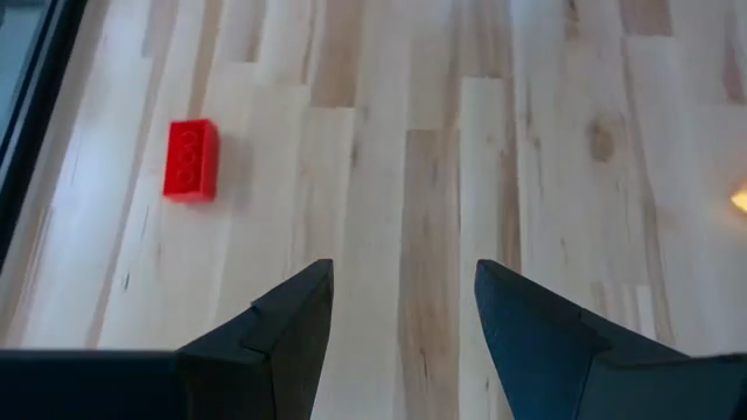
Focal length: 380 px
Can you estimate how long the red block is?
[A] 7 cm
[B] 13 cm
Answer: [A] 7 cm
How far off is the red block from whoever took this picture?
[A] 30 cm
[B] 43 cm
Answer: [A] 30 cm
